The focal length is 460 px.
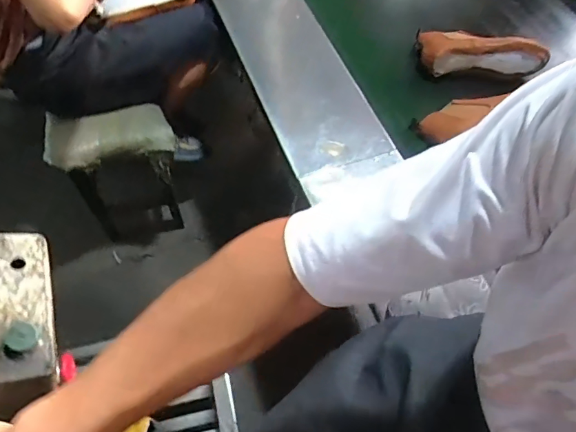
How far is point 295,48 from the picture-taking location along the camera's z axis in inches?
42.18

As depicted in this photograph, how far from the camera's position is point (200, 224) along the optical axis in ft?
5.313

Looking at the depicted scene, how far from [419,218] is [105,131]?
3.452ft

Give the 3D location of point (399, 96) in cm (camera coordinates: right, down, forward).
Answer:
(26.2, -28.0, 107.3)

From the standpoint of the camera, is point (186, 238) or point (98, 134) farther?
point (186, 238)

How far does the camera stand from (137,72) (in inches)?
46.90

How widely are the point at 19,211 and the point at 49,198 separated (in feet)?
0.468

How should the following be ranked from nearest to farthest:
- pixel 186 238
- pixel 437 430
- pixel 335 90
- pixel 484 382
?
pixel 484 382
pixel 437 430
pixel 335 90
pixel 186 238

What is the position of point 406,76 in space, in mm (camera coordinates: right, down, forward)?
(284, -335, 1099)

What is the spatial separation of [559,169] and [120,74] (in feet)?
3.766

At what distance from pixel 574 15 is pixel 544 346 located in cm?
148.9

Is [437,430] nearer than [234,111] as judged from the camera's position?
Yes

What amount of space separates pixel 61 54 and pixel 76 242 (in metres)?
1.413

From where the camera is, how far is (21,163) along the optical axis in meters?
2.049

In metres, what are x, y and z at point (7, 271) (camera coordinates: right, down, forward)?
(-0.419, 0.084, 0.680)

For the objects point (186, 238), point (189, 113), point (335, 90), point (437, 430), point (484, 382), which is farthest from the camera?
point (186, 238)

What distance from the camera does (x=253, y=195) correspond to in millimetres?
1580

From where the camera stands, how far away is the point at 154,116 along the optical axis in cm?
120.4

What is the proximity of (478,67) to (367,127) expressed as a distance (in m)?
0.339

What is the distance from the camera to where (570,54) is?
55.49 inches

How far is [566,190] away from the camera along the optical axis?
246 mm

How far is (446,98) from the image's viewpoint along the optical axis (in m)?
1.107
